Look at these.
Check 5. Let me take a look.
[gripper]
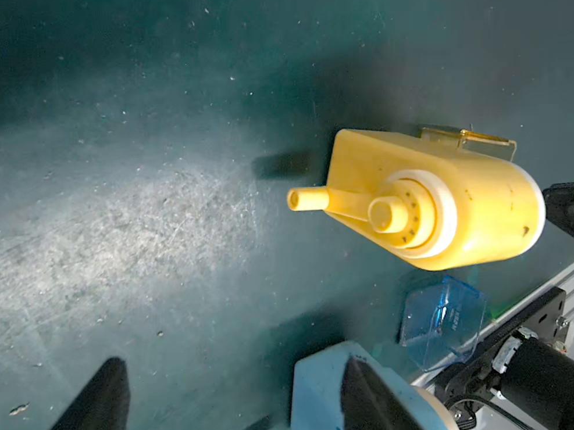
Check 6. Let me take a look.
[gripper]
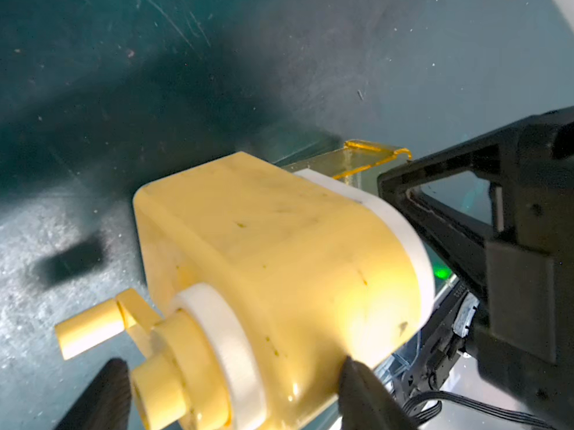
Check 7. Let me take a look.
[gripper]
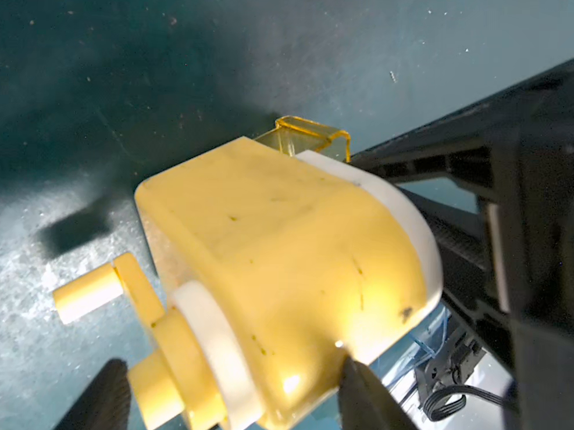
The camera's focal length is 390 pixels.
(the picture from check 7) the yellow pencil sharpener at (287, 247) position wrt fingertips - 0.012 m right, 0.031 m up and 0.011 m forward
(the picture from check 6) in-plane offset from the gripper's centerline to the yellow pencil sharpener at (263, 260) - 0.006 m right and 0.026 m up
